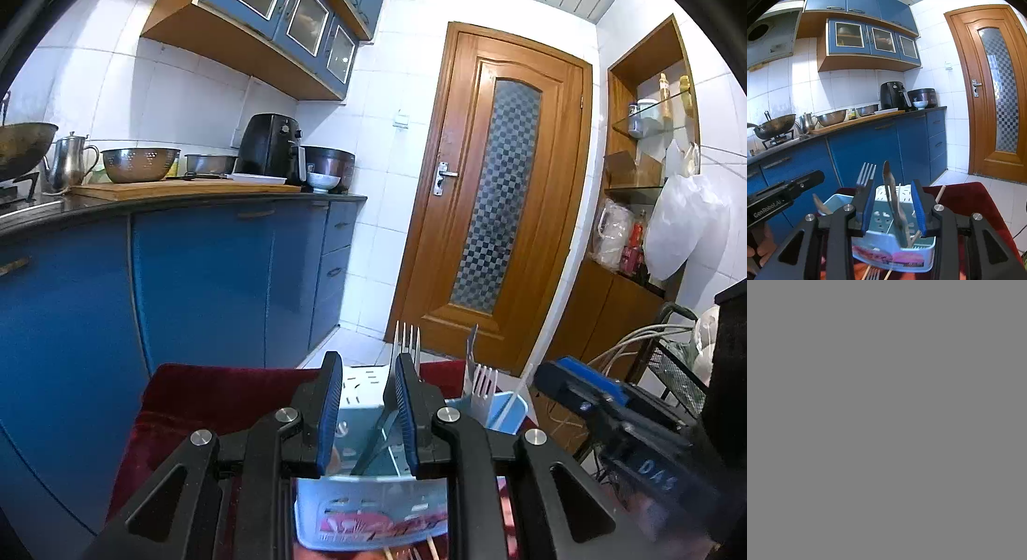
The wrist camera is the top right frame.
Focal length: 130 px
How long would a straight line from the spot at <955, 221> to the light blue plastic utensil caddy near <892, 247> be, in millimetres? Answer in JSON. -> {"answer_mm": 127}
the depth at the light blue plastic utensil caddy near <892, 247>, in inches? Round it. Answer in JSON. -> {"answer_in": 5}
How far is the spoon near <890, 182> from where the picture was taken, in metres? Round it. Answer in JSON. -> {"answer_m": 0.18}
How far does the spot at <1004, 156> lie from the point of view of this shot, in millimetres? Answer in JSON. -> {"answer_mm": 949}
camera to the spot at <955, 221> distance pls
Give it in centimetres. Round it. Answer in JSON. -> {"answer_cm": 6}
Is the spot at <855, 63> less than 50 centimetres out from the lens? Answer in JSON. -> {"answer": false}
